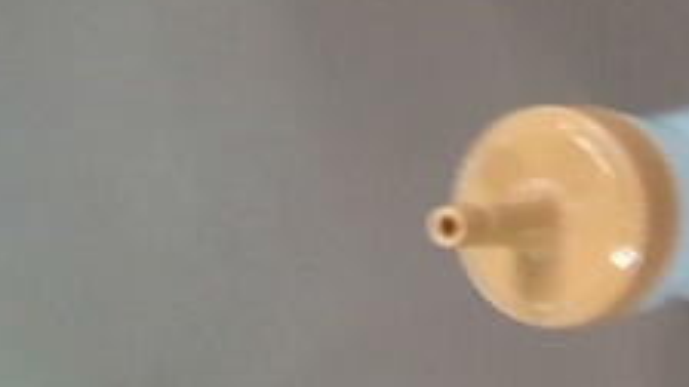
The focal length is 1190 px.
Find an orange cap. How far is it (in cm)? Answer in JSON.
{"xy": [561, 222], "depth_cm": 27.5}
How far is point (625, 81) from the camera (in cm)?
44.7
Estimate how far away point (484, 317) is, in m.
0.48
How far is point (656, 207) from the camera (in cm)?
27.4
